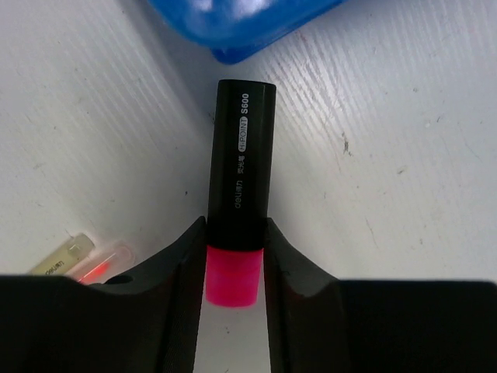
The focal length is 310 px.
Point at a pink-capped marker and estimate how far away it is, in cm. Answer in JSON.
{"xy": [244, 126], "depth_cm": 12.3}
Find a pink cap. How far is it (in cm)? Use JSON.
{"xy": [234, 271], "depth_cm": 13.2}
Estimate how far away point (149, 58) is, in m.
0.126
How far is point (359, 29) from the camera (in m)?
0.126
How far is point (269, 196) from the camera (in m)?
0.147
